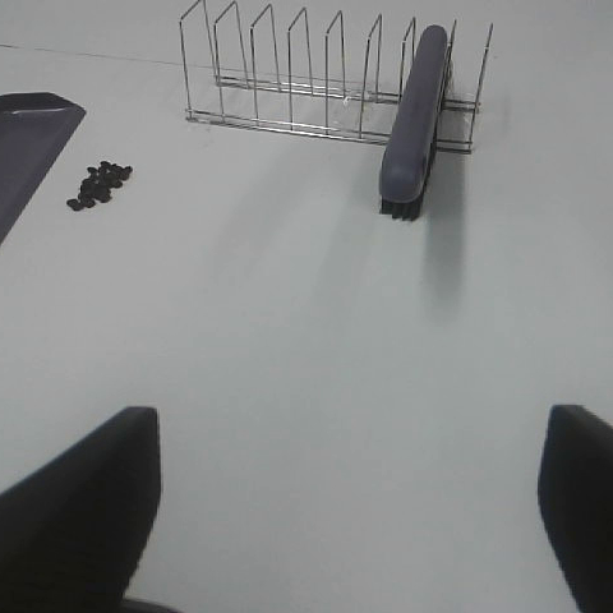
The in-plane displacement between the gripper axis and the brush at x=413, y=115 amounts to two inches to the right and one inch up.
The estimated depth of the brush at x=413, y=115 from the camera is eighteen inches.
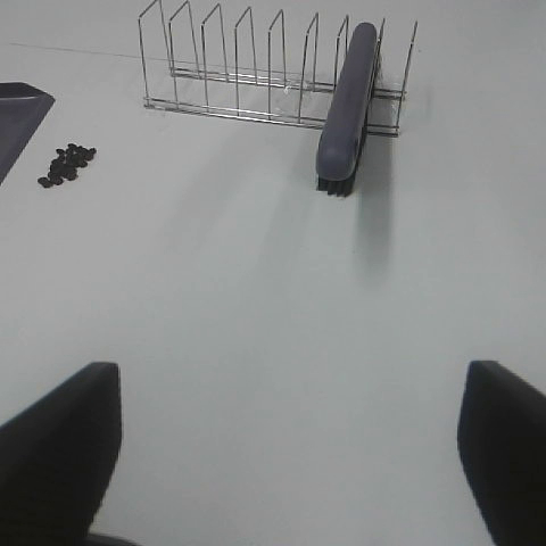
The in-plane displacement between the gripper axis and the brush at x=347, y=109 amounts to two inches to the right and one inch up.
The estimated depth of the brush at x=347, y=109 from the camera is eighteen inches.
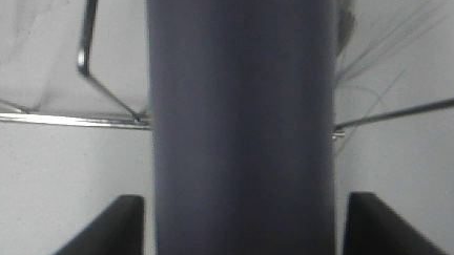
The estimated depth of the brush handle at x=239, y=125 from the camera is four inches.
